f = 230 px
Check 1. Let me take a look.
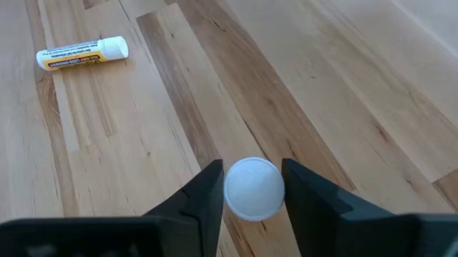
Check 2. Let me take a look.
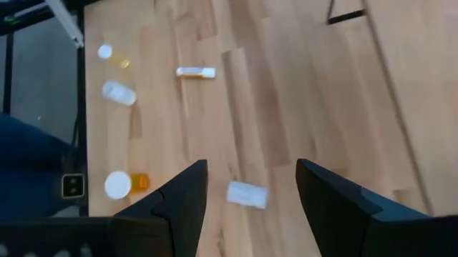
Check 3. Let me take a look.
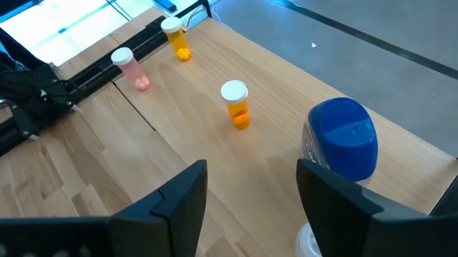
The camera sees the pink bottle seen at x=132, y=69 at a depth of 30.5 cm.
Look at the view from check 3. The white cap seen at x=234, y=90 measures 2.7 cm across.
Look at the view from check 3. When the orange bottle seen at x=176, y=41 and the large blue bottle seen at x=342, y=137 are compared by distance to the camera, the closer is the large blue bottle.
